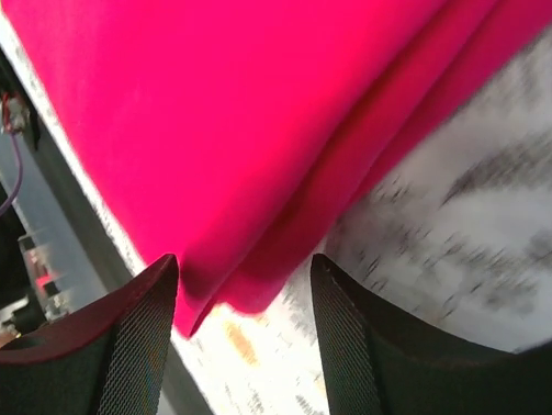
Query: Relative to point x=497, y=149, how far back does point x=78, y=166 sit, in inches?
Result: 10.2
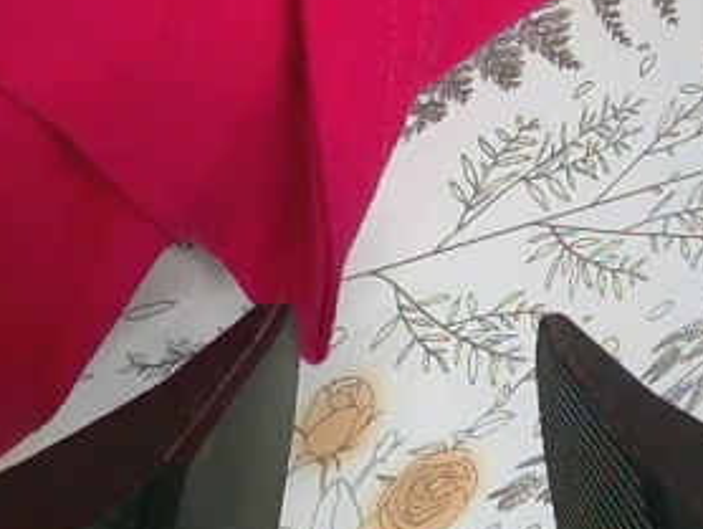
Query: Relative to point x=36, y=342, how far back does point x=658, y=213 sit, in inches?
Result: 3.1
